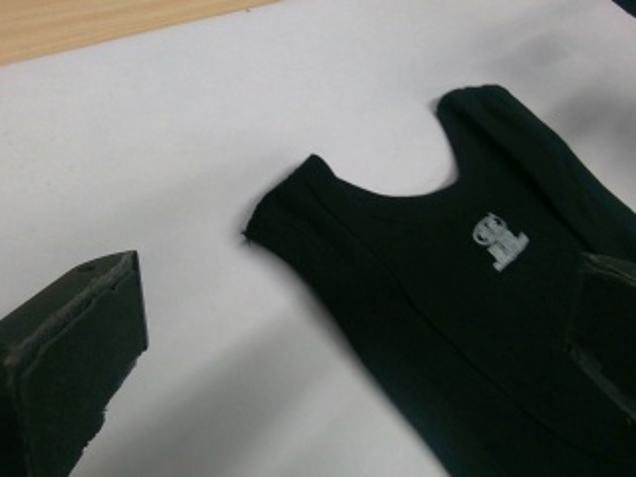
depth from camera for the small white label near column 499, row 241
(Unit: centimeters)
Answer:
21 cm
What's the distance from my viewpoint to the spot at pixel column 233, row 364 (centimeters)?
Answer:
15 cm
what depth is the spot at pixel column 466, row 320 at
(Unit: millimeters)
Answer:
183 mm
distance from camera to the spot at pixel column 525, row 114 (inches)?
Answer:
11 in
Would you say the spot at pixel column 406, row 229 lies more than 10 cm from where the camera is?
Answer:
Yes
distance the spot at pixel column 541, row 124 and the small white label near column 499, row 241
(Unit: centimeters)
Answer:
10 cm
